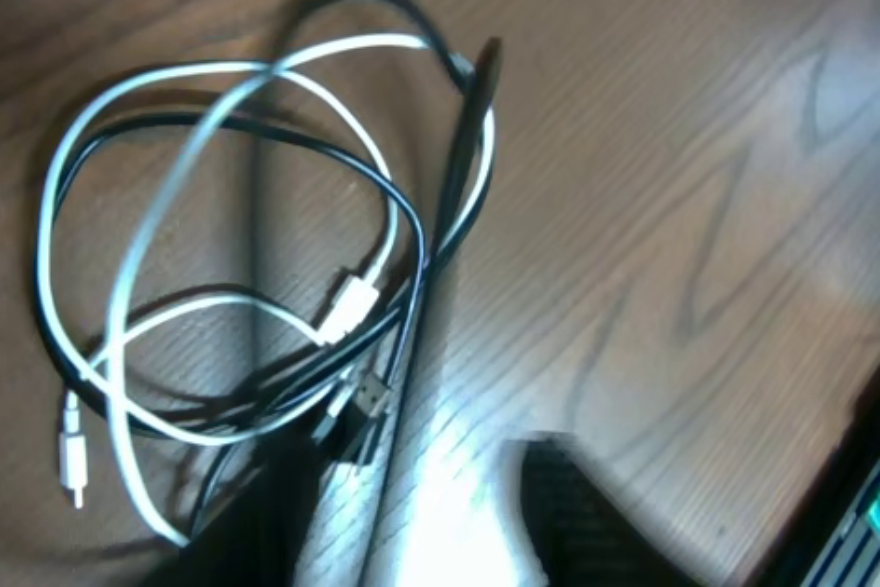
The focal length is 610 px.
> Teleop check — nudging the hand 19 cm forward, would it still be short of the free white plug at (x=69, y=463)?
no
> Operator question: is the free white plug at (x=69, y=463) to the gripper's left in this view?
yes
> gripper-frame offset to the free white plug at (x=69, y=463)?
left by 11.5 cm / down by 7.7 cm / forward by 7.6 cm
